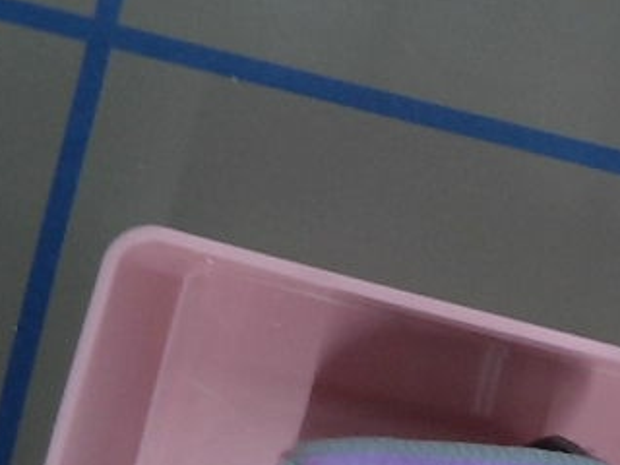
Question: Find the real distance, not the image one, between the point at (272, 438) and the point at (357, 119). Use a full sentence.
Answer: As the crow flies, the point at (272, 438) to the point at (357, 119) is 13.7 cm.

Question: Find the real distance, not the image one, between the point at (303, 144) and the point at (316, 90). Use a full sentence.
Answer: As the crow flies, the point at (303, 144) to the point at (316, 90) is 2.3 cm.

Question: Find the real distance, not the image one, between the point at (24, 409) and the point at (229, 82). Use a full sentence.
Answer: As the crow flies, the point at (24, 409) to the point at (229, 82) is 15.9 cm.

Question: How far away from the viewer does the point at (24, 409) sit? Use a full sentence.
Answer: The point at (24, 409) appears at a camera distance of 37.2 cm.

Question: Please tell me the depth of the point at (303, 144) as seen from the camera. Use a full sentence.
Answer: The picture puts the point at (303, 144) at a depth of 37.5 cm.

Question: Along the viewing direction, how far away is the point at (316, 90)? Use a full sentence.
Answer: The point at (316, 90) appears at a camera distance of 37.5 cm.

